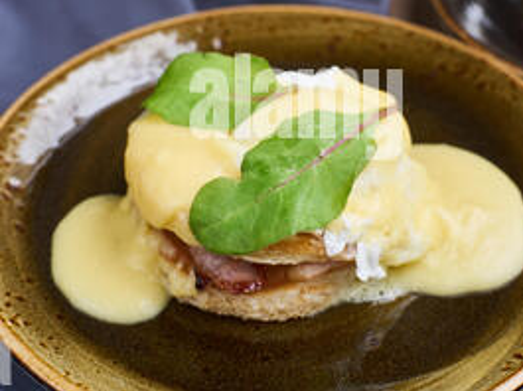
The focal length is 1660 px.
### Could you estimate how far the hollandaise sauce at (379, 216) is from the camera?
Maybe 59.2 centimeters.

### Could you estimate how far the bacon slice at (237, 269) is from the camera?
Maybe 59.2 centimeters.

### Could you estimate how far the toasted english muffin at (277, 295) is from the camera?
Maybe 59.6 centimeters.

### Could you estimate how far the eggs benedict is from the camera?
Maybe 57.1 centimeters.

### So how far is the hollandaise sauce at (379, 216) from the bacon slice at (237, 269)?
Roughly 5.4 centimeters in a straight line.

